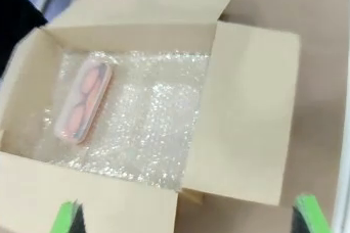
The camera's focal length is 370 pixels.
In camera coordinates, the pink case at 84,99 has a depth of 64.8 cm.
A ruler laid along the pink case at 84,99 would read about 16.0 cm.
